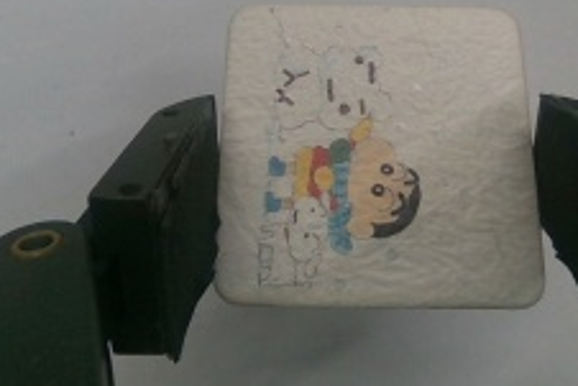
Before I pick it up, is the square white cartoon-printed card wider than 30 millimetres?
[A] Yes
[B] No
Answer: [A] Yes
